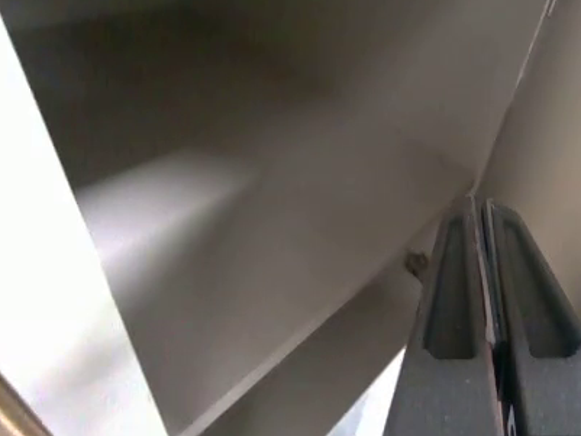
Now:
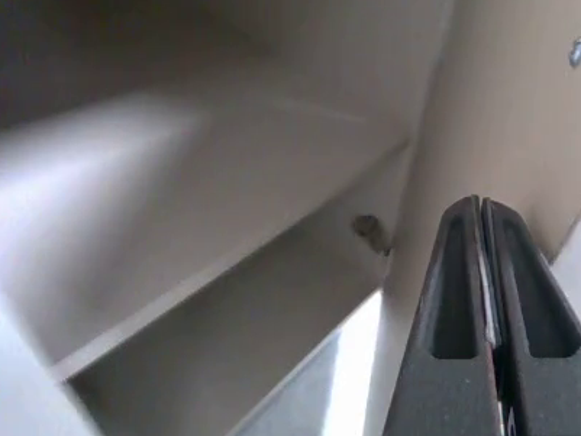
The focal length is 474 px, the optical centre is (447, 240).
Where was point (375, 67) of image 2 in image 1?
[435, 109]
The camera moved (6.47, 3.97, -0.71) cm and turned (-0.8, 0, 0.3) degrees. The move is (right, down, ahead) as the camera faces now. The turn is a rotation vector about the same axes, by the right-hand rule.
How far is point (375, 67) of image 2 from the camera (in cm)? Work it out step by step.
Same point in image 1: (435, 109)
Lens distortion: small
Corrected for the turn = (435, 109) rotated by (0.8, 0, -0.3) degrees = (434, 102)
Shift in x = 434 − 375 = 59 px
Pixels from centre = 434 − 447 = -13 px
Depth = (focal length × move right − pixels from centre × move ahead) / shift = (474 × 6.47 − (-13) × (-0.71)) / 59 = (3066.78 − 9.23) / 59 = 3057.55 / 59 = 51.8 cm
